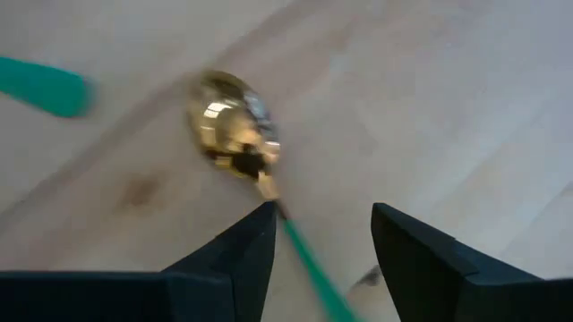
how far the gold spoon near (x=235, y=126) from the handle near (x=304, y=255)
Measure in inches. Number only. -> 2.7
What distance separates the surface at (x=343, y=125) from the camera? Measure in inches. Number only. -> 5.6
How far from the camera would you say the gold spoon near (x=235, y=126) is? Measure in inches. Number only. -> 5.0
What distance is the handle near (x=304, y=255) from the camera at? Measure in inches. Number only. -> 5.5
